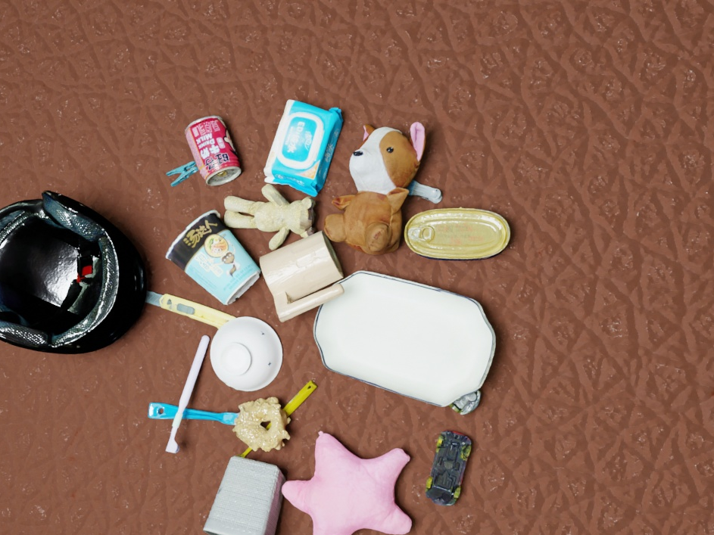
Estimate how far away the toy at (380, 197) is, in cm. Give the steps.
Edge pixels: (390, 127), (359, 250)
Physical size: about 18.7 cm
Size in the image = sqrt((390 - 359)^2 + (250 - 127)^2) = 127 px
Focal length: about 690 px
Depth = focal length * physical size / size in the image = 690 * 18.7 / 127 = 101.6 cm
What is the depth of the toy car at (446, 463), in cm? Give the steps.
Edge pixels: (457, 432), (439, 505)
Physical size: about 10.8 cm
Size in the image = sqrt((457 - 439)^2 + (505 - 432)^2) = 75 px
Depth = focal length * physical size / size in the image = 690 * 10.8 / 75 = 99.4 cm
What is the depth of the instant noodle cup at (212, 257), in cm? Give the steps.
Edge pixels: (185, 227), (248, 289)
Physical size: about 13.7 cm
Size in the image = sqrt((248 - 185)^2 + (289 - 227)^2) = 88 px
Depth = focal length * physical size / size in the image = 690 * 13.7 / 88 = 107.4 cm
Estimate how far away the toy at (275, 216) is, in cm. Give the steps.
Edge pixels: (224, 202), (313, 230)
Physical size: about 14.6 cm
Size in the image = sqrt((313 - 224)^2 + (230 - 202)^2) = 93 px
Depth = focal length * physical size / size in the image = 690 * 14.6 / 93 = 108.3 cm
